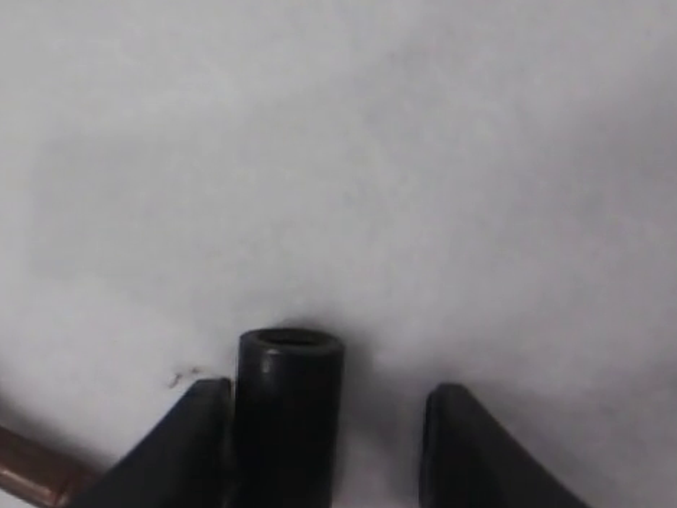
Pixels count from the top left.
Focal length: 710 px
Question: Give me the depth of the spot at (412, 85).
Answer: 117mm

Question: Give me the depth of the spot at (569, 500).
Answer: 86mm

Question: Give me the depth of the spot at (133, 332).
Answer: 129mm

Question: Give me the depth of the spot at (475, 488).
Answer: 95mm

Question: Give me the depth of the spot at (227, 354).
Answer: 126mm

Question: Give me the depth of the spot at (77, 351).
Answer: 131mm

